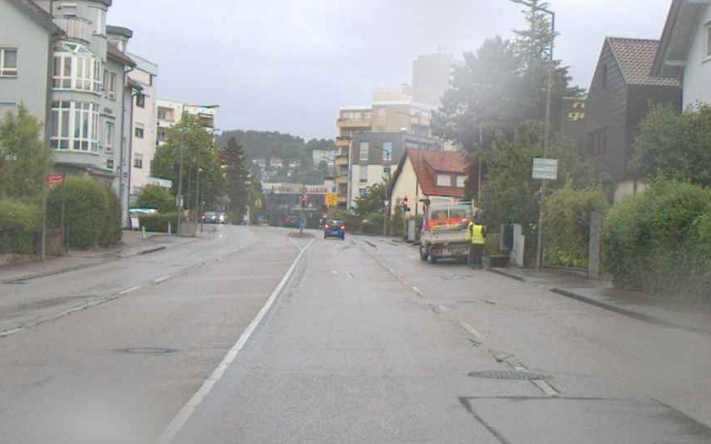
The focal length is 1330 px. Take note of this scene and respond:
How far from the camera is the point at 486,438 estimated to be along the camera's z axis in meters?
9.75

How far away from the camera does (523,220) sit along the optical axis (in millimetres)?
49539

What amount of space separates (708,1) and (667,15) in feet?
5.31

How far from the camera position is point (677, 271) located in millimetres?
26638

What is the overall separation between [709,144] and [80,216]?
32.9m

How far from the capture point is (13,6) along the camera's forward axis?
70018mm

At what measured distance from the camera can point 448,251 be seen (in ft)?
165

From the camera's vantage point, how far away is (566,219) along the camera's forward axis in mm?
40738

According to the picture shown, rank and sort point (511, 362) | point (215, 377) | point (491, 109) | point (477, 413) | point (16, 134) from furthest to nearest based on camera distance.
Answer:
1. point (491, 109)
2. point (16, 134)
3. point (511, 362)
4. point (215, 377)
5. point (477, 413)

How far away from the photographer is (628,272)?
30.8 meters

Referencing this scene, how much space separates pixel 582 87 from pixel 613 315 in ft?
153

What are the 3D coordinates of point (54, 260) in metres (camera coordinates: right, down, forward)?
(-9.68, 1.18, 43.40)

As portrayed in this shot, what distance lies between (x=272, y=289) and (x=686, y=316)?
1098 centimetres

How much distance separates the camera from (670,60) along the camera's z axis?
46108mm

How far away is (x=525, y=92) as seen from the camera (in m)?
70.1

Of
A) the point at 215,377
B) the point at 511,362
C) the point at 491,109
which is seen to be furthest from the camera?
the point at 491,109

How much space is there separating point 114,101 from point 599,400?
2729 inches

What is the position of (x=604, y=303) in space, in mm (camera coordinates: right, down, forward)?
(4933, 1535, 26301)

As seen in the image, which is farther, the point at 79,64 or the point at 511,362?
the point at 79,64

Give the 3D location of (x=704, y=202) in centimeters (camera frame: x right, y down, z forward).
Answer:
(700, -37, 2642)

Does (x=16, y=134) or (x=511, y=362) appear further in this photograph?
(x=16, y=134)

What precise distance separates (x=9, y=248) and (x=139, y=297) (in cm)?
1589
